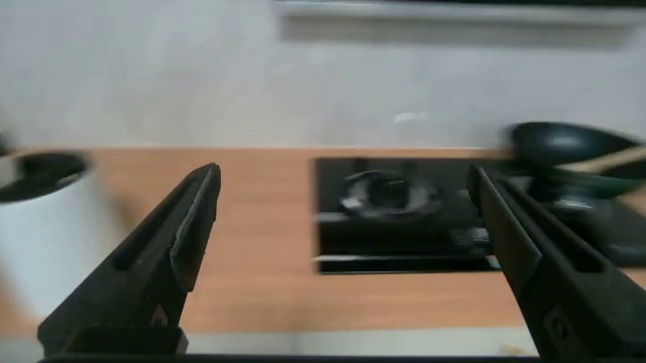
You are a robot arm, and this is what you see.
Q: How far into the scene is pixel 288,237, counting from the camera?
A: 672 millimeters.
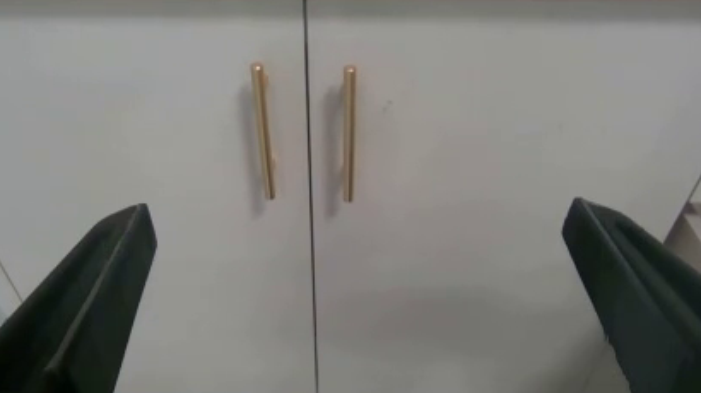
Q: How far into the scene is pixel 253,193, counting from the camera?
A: 627 millimeters.
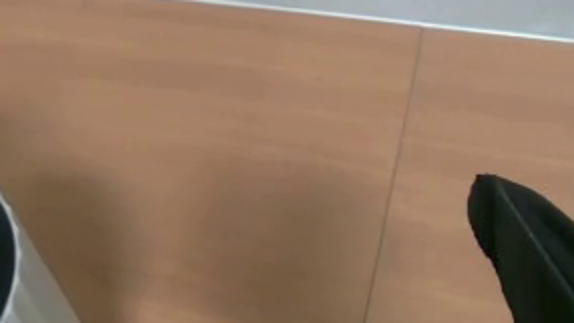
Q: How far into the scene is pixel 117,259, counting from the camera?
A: 518 millimeters.
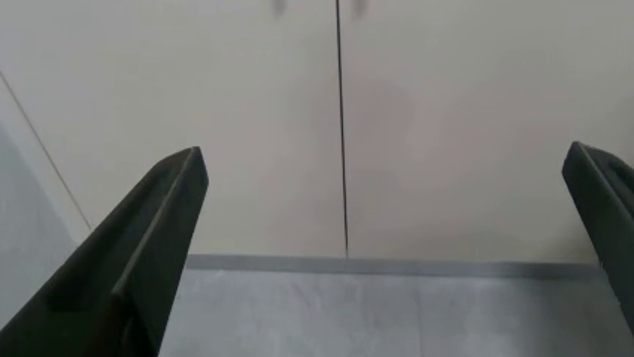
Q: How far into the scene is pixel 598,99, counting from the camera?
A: 564 millimeters.
